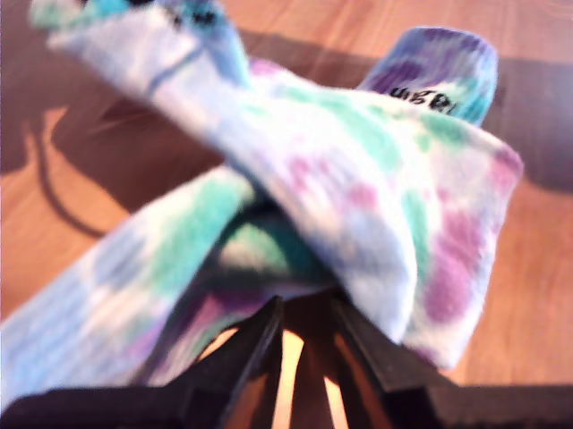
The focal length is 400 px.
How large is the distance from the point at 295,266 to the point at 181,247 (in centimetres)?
3.4

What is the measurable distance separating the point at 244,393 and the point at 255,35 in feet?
0.703

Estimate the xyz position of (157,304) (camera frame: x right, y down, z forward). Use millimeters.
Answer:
(-36, 21, 104)

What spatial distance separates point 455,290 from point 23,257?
0.505 ft

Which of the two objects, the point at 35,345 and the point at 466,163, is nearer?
the point at 35,345

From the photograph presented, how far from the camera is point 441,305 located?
121 millimetres

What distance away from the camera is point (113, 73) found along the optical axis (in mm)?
127

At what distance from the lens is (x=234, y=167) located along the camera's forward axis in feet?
0.370

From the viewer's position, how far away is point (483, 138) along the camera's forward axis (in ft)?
0.436

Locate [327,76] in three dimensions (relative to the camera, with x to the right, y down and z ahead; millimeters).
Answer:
(17, -83, 229)

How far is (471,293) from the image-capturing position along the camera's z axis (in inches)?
4.85

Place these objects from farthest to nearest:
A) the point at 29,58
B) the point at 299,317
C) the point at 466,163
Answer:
1. the point at 29,58
2. the point at 299,317
3. the point at 466,163

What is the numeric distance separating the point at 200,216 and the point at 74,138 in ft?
0.376

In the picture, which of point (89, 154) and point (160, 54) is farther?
point (89, 154)

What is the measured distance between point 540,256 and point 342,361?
124 mm

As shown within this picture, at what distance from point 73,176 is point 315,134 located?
11.6 centimetres

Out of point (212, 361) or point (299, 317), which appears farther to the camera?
point (299, 317)

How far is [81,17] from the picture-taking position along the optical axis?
5.33 inches

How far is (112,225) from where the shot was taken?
0.542 ft

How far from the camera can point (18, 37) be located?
0.213 meters

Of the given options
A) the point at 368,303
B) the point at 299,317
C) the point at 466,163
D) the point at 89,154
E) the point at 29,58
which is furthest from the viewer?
the point at 29,58

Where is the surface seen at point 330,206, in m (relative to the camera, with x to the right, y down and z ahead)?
(0.009, -0.004, 0.109)

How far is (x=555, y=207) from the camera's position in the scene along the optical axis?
200mm
